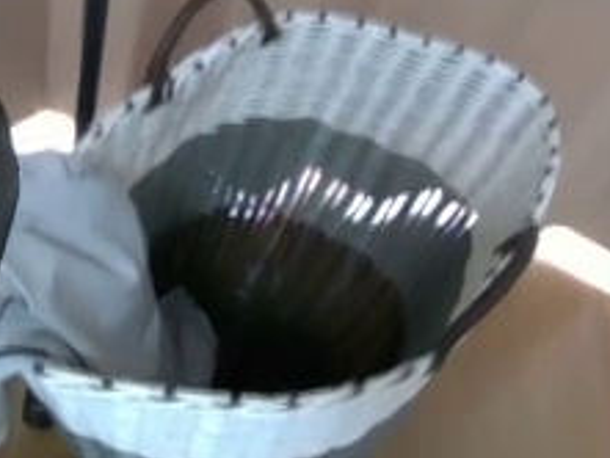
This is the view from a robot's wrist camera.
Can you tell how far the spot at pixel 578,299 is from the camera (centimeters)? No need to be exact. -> 133 centimeters
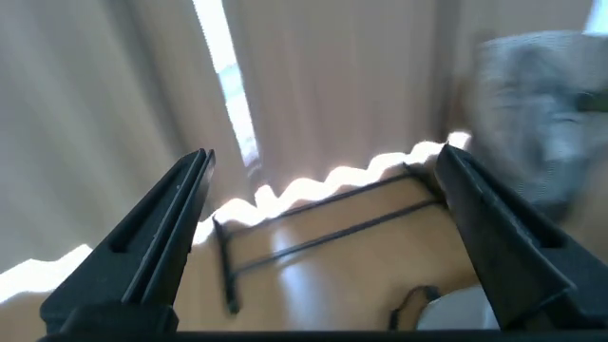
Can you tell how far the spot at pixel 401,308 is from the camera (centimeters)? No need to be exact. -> 79 centimeters
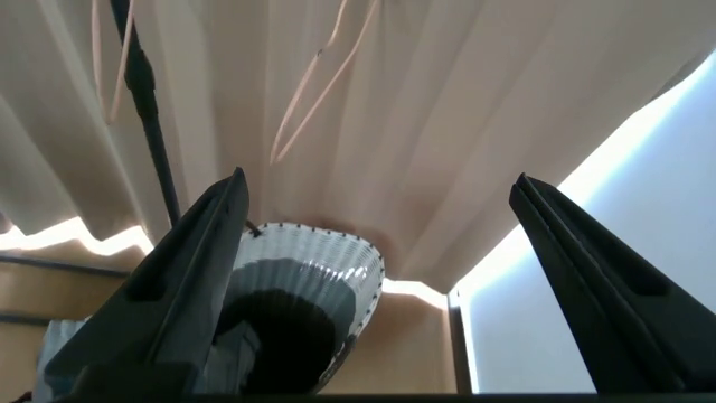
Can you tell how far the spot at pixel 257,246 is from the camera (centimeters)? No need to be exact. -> 81 centimeters
